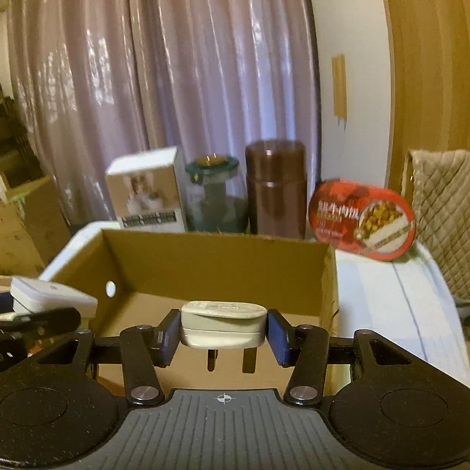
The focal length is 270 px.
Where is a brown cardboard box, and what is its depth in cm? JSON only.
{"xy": [157, 271], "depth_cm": 40.1}
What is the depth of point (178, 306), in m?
0.41
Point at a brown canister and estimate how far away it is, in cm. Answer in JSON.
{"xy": [275, 163], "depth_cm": 42.8}
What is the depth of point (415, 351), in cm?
28.1
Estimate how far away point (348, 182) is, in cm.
43.7
